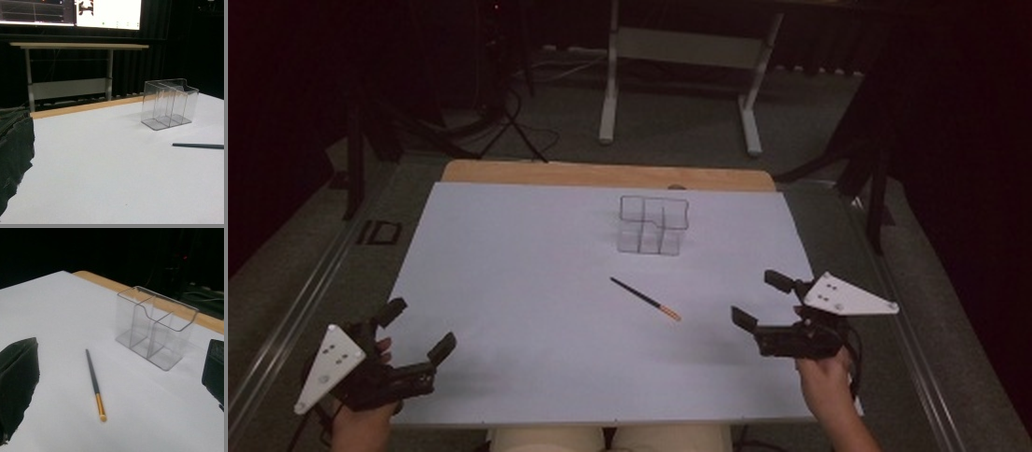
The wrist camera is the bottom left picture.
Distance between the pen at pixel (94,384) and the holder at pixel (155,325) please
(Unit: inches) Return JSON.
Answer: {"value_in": 5.3}
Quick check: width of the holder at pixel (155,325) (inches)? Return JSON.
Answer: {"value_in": 5.1}
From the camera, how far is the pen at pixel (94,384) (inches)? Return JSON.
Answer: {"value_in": 12.7}
